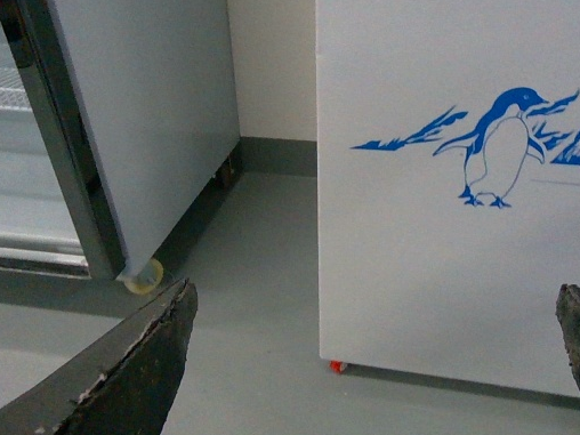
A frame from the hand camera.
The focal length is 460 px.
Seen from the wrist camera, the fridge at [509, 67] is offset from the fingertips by 0.132 m right.
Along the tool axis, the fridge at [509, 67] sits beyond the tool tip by 0.294 m.
